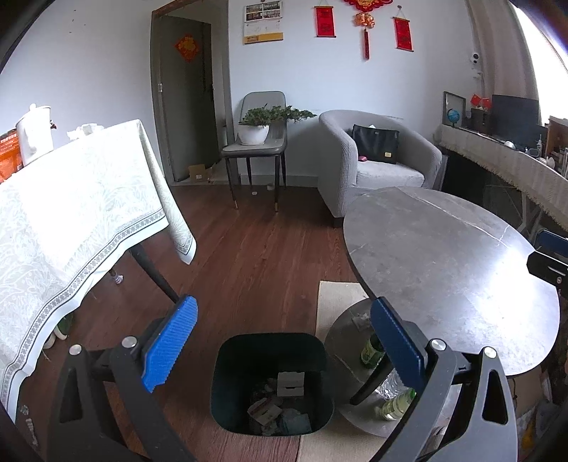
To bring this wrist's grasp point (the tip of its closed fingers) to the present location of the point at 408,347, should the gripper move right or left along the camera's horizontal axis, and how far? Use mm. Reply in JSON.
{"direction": "right", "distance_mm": 51}

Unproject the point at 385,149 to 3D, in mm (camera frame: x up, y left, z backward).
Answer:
(545, -658, -1202)

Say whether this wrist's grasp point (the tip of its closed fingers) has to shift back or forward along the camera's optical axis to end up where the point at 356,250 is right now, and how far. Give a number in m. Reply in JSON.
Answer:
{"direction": "forward", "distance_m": 0.142}

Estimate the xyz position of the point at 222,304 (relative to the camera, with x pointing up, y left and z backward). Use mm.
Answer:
(-278, 242, -827)

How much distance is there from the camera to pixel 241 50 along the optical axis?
1.251 m

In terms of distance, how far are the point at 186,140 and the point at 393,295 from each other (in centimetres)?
251.7

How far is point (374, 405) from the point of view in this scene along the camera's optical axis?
36.8 centimetres

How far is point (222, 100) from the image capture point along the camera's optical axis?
7.456 ft

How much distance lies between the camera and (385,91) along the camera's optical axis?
125.0 cm

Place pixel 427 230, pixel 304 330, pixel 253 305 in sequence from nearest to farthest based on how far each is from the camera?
pixel 427 230 → pixel 304 330 → pixel 253 305

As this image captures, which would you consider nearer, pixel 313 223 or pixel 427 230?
pixel 427 230

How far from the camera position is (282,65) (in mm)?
1293

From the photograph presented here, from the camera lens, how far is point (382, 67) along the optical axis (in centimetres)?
114.1

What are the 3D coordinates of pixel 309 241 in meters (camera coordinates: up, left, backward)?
(-0.034, -0.143, -1.166)

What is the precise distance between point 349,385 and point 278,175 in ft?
3.978

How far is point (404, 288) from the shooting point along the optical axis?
0.697 feet

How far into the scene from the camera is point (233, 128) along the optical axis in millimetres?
1644

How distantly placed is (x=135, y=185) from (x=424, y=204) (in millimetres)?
636

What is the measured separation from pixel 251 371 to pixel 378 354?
0.337 m

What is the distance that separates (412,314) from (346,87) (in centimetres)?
166.7

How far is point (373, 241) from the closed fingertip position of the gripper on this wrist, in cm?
20.2

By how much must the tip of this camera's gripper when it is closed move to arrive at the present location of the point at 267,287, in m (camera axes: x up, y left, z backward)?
(-0.184, 0.061, -0.775)

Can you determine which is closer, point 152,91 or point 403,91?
point 403,91

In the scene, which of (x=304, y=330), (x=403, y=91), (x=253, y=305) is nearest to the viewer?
(x=304, y=330)

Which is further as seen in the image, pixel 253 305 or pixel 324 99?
pixel 324 99

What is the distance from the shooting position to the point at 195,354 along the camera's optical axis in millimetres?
632

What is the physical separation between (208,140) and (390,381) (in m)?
2.801
